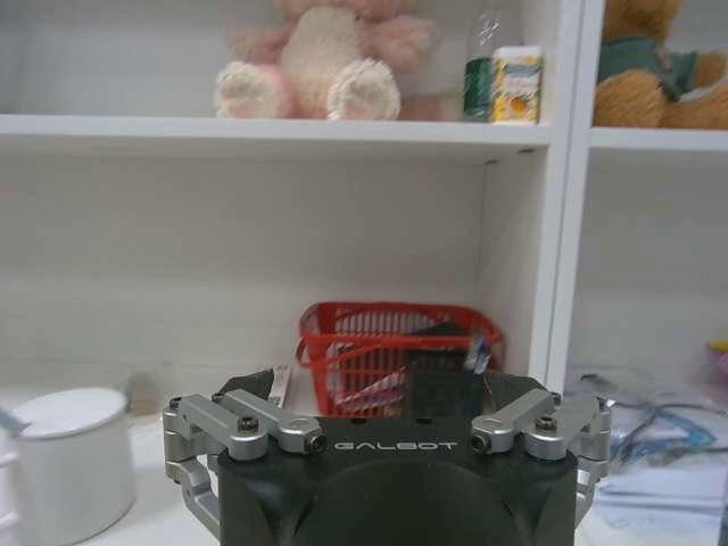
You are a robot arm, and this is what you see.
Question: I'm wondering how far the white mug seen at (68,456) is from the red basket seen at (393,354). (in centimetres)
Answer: 31.9 centimeters

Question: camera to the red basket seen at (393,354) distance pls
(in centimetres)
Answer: 51.4 centimeters

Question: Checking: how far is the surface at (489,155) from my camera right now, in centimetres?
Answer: 51.5 centimeters

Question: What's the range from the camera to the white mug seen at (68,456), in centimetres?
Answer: 33.3 centimeters

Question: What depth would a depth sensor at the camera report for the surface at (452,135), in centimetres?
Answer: 41.8 centimeters

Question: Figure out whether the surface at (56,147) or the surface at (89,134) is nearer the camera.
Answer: the surface at (89,134)

